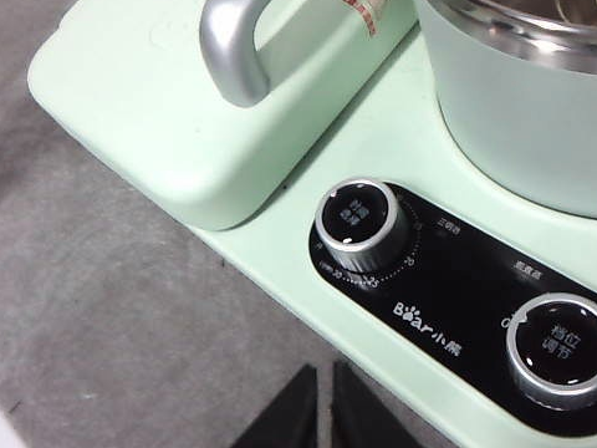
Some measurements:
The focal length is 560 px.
Along the camera's viewing axis, pixel <551, 217> is 8.2 inches out.
The distance of pixel <587, 447> from the black-faced knobs at <361, 224> is about 4.1 inches.
Between pixel <504, 205> and pixel <86, 191>, the distance is 11.1 inches.
In terms of distance to the camera, between the black-faced knobs at <361, 224> and pixel <353, 173> the larger belongs to pixel <353, 173>.
Seen from the camera, of pixel <504, 205> and pixel <587, 447> the further one is pixel <504, 205>.
